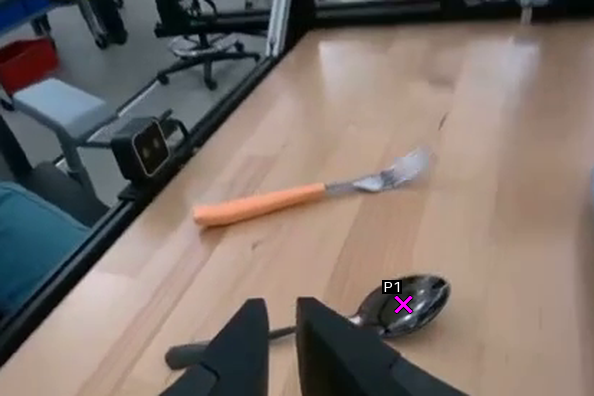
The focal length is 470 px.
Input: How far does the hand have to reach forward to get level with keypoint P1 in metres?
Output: ~0.150 meters.
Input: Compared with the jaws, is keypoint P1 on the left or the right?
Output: Right.
